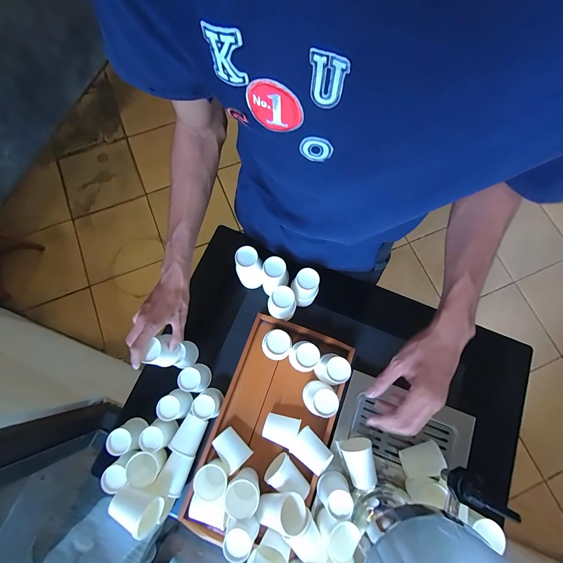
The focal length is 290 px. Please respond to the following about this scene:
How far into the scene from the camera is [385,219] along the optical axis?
1.134 ft

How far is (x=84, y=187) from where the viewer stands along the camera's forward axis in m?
1.524

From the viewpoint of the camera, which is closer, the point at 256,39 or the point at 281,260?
the point at 256,39

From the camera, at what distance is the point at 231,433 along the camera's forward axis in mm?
557

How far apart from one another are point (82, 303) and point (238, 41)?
1479 mm

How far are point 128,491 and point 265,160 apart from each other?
1.934 feet

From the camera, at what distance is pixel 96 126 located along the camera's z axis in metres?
1.644

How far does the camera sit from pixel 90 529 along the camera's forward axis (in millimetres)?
495

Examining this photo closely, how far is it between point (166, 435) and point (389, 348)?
484 millimetres

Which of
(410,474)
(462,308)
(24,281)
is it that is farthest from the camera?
(24,281)

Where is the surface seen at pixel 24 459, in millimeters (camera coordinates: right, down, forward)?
(-478, 331, 532)

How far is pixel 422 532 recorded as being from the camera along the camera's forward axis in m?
0.398

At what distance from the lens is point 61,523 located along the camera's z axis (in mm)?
824

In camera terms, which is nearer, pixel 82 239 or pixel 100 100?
pixel 82 239

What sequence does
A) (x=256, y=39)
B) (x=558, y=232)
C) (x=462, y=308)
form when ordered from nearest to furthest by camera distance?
(x=256, y=39) → (x=462, y=308) → (x=558, y=232)

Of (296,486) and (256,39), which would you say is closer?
(256,39)

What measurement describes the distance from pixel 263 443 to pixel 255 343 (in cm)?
19.9

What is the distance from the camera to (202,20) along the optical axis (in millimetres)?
201

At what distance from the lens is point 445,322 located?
0.350m

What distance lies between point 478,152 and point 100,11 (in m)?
0.344

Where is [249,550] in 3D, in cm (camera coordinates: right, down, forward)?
(-5.2, 43.0, 45.7)

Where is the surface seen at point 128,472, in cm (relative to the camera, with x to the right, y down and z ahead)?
(-27.6, 34.3, 51.5)

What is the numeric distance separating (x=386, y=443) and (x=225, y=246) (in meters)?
0.656
